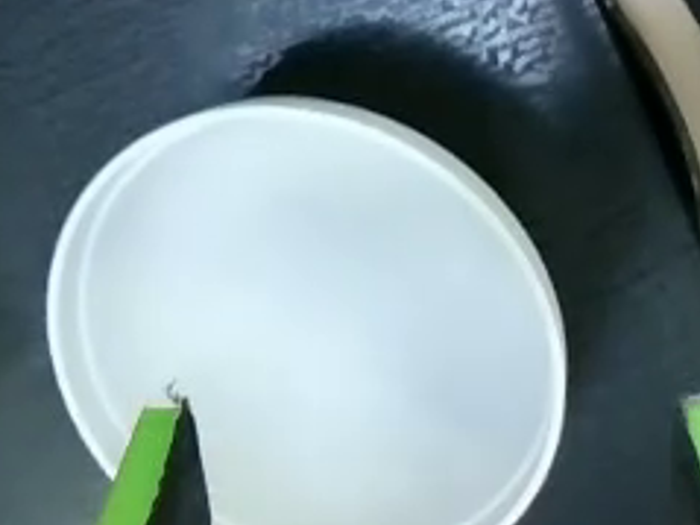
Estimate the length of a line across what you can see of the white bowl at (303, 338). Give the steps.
Real span ≈ 11.2 cm
Opposite edges: (104, 168), (521, 515)
Span in pixels = √((521 - 104)² + (515 - 168)²) = 542 px
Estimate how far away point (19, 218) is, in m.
0.28
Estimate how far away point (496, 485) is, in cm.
22.4
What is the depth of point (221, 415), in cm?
25.0
